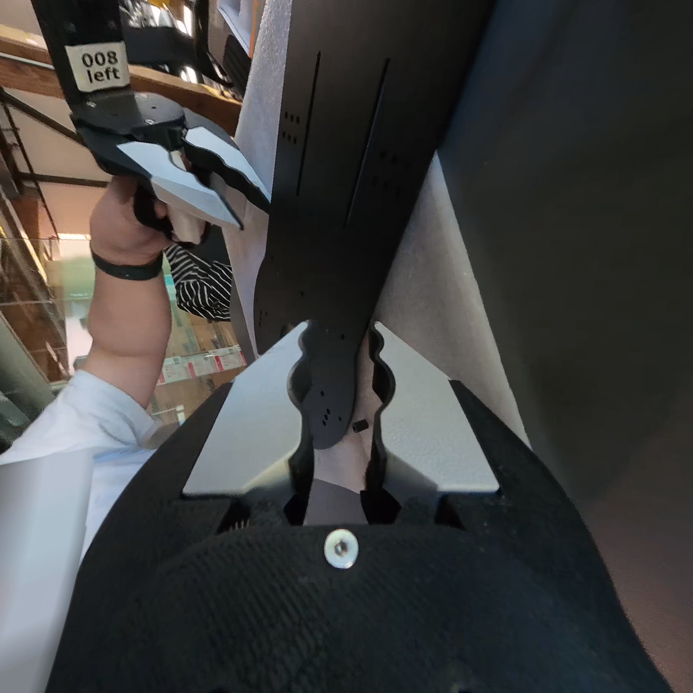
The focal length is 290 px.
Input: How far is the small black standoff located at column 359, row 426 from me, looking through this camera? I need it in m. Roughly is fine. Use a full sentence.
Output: From the viewpoint of this photo, the small black standoff located at column 359, row 426 is 0.17 m away.
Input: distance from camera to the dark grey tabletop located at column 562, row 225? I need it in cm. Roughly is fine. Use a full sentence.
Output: The dark grey tabletop located at column 562, row 225 is at a depth of 8 cm.
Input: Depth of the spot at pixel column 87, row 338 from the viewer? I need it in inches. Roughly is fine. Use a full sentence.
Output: The camera is separated from the spot at pixel column 87, row 338 by 97 in.
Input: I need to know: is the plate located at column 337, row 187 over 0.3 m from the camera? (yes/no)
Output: No
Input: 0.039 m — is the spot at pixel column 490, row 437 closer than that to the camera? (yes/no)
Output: No
